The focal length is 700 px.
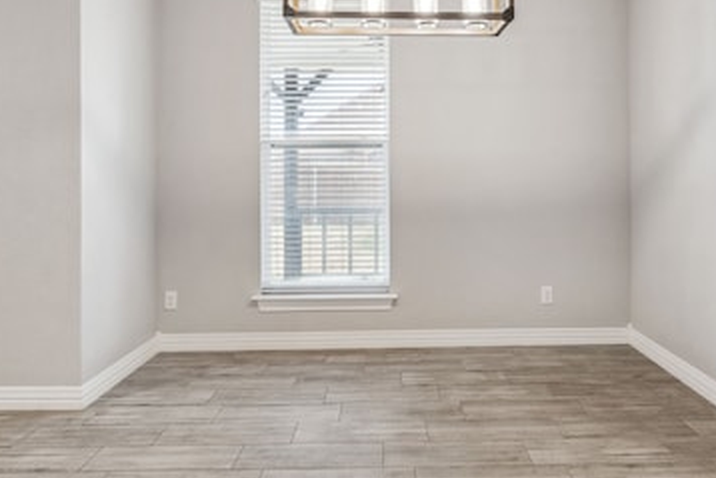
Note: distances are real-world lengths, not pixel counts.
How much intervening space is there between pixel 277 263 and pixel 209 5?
6.07ft

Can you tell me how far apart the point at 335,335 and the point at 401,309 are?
493 millimetres

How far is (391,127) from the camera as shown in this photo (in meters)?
4.82

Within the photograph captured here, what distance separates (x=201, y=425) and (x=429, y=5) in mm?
2269

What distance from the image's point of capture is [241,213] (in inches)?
193

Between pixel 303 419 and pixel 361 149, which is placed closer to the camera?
pixel 303 419

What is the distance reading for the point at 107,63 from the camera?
158 inches

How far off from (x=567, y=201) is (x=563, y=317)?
82 cm

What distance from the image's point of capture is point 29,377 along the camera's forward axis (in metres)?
3.79

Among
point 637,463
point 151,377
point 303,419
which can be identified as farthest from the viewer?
point 151,377

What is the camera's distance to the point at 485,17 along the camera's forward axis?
2.80 m

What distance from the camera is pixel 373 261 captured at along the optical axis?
4.95 metres

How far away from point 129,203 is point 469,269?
7.52 ft

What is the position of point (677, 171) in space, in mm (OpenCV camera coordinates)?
(1899, -405, 4011)

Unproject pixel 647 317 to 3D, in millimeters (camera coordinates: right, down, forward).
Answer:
(1929, 516, 4581)

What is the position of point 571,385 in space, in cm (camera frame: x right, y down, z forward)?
(123, 83, 402)

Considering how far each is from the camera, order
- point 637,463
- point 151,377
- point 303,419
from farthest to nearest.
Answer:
1. point 151,377
2. point 303,419
3. point 637,463

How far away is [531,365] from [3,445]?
9.59 feet

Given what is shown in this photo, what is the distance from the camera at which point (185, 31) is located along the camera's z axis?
4.82 metres

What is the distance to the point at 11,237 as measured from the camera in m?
3.73

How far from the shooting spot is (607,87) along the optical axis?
477cm

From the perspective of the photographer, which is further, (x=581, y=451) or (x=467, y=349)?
(x=467, y=349)

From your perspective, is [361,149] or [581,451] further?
[361,149]
